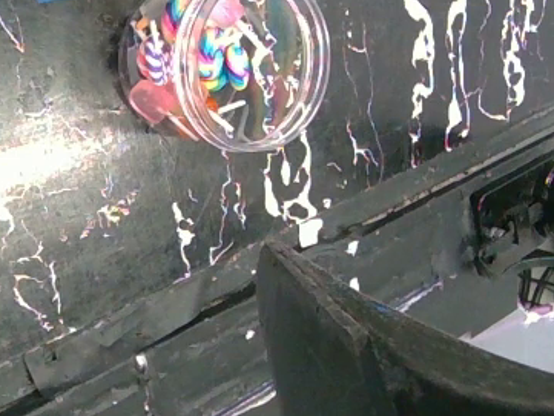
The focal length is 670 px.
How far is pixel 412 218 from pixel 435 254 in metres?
0.040

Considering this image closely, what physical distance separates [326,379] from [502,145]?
49.3 centimetres

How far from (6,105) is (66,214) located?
0.062 meters

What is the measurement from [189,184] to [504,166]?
0.996 feet

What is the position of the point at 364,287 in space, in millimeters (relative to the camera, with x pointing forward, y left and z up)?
(485, -57, -54)

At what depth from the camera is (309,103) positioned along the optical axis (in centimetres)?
33.5

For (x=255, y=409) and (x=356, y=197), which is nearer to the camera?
(x=255, y=409)

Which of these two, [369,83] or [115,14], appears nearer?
[115,14]

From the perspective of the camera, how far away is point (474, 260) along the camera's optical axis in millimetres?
563

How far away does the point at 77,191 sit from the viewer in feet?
1.039

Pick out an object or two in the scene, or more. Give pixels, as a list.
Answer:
- clear jar [232, 63]

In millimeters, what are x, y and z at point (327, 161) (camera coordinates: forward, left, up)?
(434, -30, 29)

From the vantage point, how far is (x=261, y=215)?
1.326 feet

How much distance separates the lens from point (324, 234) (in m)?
0.448

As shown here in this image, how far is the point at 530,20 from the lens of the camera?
55.9 centimetres

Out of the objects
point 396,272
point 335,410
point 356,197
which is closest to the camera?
point 335,410

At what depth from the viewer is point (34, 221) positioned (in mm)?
304

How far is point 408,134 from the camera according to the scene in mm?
484
